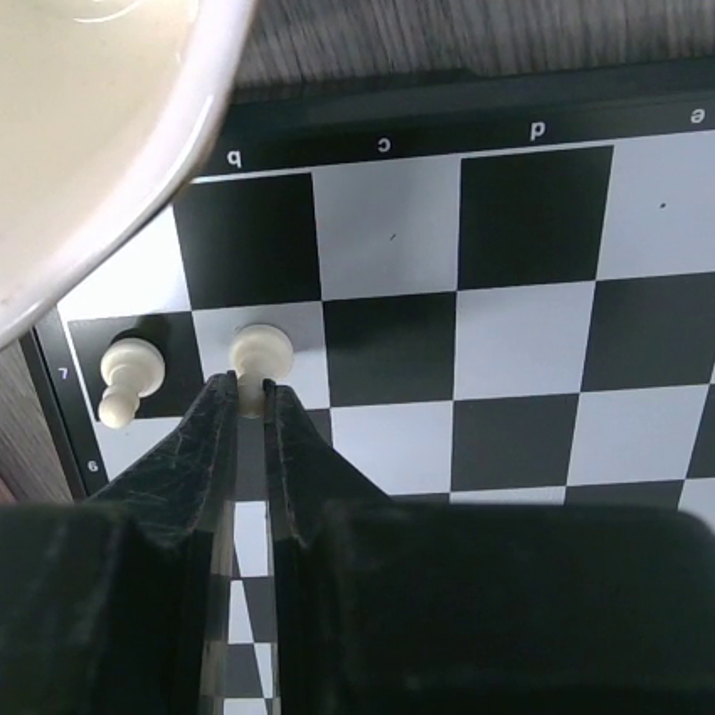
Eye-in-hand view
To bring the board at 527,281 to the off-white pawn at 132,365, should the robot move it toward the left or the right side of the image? left
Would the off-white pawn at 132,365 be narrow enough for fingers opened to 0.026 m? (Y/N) Y
